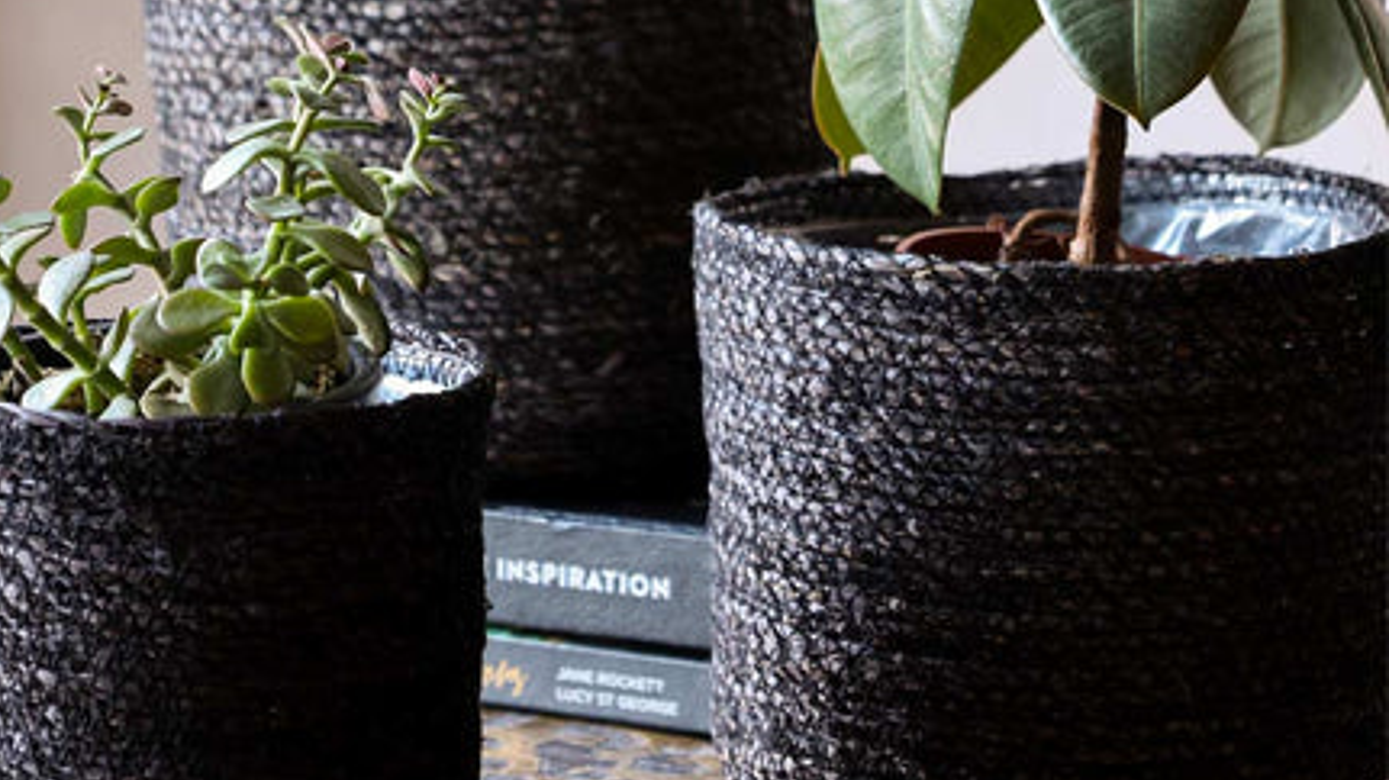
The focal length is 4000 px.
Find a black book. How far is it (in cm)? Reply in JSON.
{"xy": [597, 681], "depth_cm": 126.6}
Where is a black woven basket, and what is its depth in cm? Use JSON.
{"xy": [552, 72], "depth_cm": 127.3}
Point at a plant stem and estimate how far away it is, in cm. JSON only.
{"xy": [1103, 117], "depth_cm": 113.4}
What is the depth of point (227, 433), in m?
1.018
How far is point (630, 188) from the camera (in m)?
1.292
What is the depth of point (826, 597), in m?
1.118
